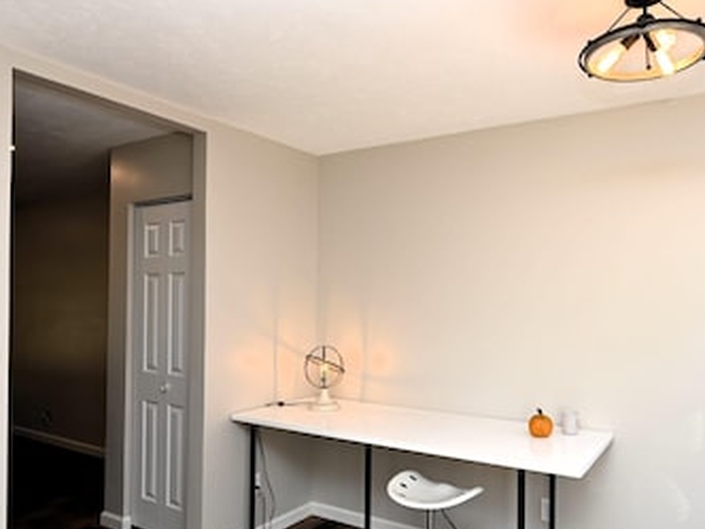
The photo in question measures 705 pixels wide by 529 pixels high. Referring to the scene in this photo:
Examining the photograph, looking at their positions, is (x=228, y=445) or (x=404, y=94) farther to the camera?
(x=228, y=445)

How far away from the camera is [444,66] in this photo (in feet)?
8.20

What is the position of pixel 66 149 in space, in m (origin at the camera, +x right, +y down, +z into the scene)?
(-1.90, -0.76, 4.13)

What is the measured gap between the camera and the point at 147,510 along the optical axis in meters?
3.67

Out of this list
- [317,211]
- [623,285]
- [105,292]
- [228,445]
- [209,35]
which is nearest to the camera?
[209,35]

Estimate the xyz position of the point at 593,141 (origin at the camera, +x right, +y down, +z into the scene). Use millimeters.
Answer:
(1285, -645, 2944)

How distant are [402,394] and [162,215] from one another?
1.87 m

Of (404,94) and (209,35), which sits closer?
(209,35)

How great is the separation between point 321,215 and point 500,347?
1.57 metres

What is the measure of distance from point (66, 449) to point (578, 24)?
5738mm

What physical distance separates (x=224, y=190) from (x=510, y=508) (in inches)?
96.5

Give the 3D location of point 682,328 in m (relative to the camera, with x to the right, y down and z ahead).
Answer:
(1.61, 0.31, 2.62)

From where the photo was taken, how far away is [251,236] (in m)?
3.56

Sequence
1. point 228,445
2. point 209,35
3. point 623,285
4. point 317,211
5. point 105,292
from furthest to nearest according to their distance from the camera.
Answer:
point 105,292 → point 317,211 → point 228,445 → point 623,285 → point 209,35

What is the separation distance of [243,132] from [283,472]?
2.17m

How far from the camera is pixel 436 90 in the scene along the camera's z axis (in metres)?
2.78

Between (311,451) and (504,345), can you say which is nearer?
(504,345)

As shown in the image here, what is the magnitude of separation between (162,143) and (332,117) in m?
1.15

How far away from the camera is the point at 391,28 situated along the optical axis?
7.12 ft

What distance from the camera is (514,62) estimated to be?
2.42m

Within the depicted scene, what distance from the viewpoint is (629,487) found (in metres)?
2.71

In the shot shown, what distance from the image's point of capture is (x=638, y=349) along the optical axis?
2735 millimetres

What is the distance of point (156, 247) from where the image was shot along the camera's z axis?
373 cm
